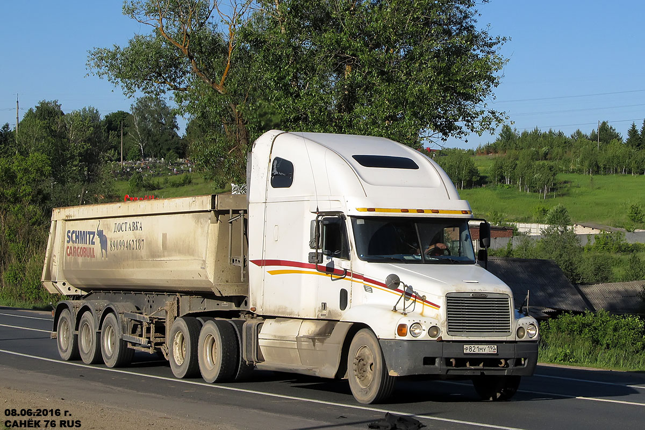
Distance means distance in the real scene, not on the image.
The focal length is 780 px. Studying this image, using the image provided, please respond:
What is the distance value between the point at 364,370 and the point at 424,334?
3.63 ft

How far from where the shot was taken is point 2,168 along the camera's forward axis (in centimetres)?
4681

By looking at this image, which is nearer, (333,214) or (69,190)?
(333,214)

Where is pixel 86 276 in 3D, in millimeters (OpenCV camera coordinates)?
(-5197, 1357, 17203)

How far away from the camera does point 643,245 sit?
3147 inches

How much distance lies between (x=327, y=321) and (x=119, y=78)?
26401 mm

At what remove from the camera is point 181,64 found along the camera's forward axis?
112ft

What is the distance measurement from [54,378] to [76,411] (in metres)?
4.48

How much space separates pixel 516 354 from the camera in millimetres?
10328

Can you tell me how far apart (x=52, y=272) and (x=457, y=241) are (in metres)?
11.2

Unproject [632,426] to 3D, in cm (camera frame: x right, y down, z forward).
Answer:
(367, 251, 925)

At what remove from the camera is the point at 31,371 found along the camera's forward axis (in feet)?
47.9

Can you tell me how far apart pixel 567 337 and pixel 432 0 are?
11.4m

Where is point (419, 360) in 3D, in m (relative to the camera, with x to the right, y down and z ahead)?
(1.23, 1.84, 9.88)

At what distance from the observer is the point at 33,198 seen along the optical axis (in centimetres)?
5069

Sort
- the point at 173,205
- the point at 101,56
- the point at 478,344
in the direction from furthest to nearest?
1. the point at 101,56
2. the point at 173,205
3. the point at 478,344

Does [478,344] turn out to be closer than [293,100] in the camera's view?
Yes

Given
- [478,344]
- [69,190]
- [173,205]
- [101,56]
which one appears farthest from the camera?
[69,190]

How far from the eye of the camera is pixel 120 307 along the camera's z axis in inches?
625

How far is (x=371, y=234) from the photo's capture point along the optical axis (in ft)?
35.8

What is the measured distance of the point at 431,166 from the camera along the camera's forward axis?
12023mm

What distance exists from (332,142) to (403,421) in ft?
16.2

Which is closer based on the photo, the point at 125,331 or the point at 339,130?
the point at 125,331
